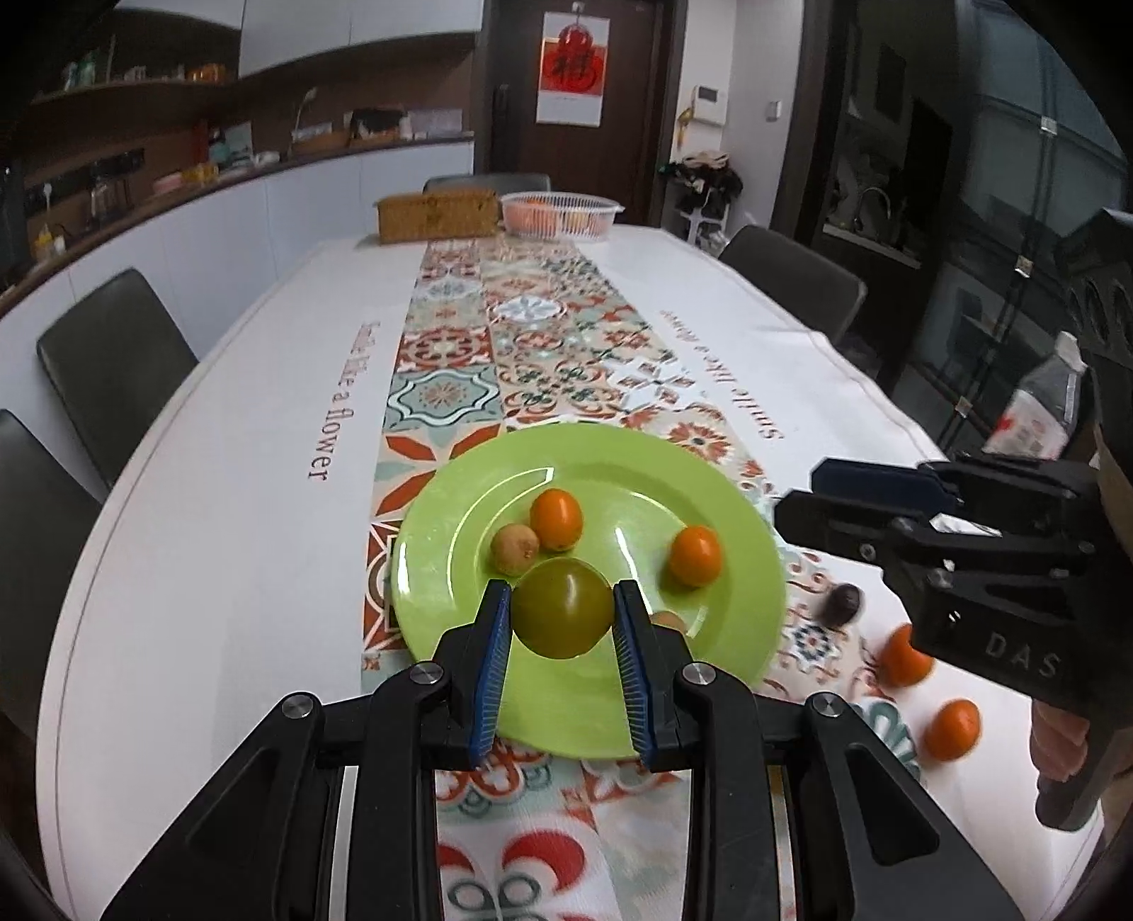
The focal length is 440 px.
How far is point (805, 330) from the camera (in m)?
0.56
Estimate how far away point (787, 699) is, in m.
0.19
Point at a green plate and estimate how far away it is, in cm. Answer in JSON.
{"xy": [639, 487], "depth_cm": 28.2}
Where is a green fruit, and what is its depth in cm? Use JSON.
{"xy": [564, 602], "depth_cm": 11.0}
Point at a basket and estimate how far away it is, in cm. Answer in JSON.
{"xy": [544, 215], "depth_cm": 75.9}
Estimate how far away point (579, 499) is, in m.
0.27
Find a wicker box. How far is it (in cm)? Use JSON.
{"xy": [466, 212], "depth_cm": 74.2}
